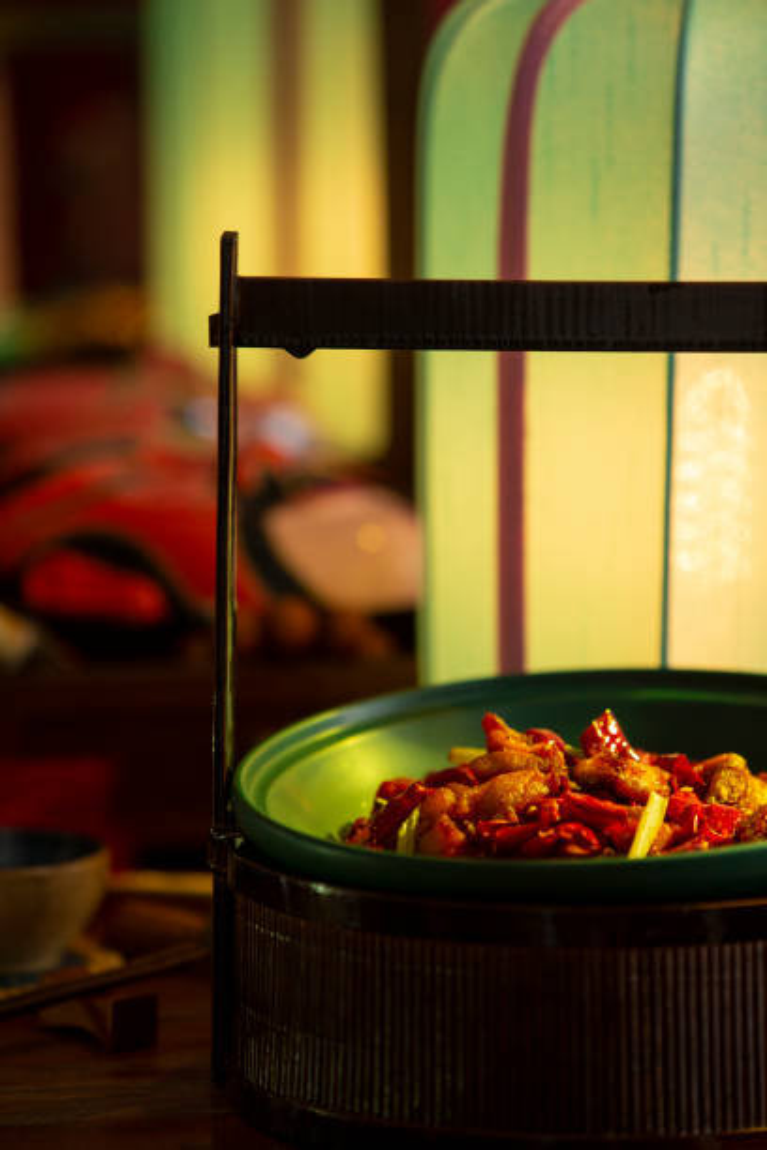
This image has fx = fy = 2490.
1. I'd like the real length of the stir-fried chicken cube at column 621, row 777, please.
Tip to tip, the stir-fried chicken cube at column 621, row 777 measures about 37 millimetres.
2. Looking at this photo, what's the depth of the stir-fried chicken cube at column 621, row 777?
The image puts the stir-fried chicken cube at column 621, row 777 at a depth of 925 millimetres.
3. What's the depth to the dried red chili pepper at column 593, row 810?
The dried red chili pepper at column 593, row 810 lies at roughly 899 millimetres from the camera.
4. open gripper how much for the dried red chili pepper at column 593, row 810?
In reality, the dried red chili pepper at column 593, row 810 is 11 millimetres wide.
